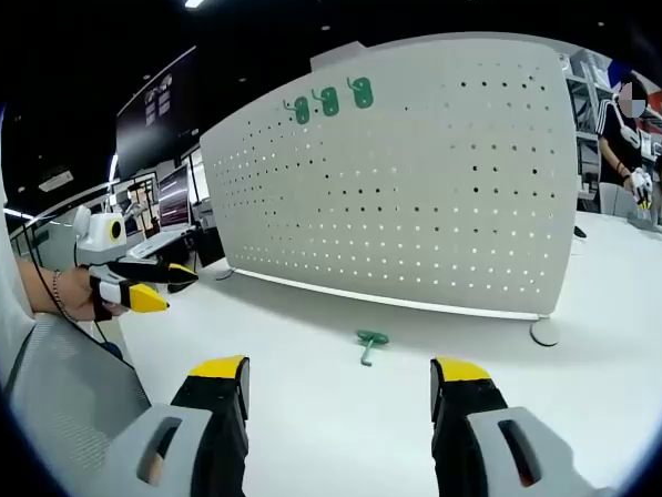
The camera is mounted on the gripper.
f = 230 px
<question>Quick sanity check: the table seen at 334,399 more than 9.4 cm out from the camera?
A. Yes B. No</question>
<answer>A</answer>
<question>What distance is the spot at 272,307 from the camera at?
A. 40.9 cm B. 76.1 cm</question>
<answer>A</answer>
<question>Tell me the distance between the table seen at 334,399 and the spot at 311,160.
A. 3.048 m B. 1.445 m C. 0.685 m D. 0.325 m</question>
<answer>D</answer>
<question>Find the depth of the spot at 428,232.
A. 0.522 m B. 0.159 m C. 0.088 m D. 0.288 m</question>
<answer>D</answer>
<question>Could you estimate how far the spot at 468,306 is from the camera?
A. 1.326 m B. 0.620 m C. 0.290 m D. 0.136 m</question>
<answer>C</answer>
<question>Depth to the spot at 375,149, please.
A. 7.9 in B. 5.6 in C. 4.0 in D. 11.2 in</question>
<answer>D</answer>
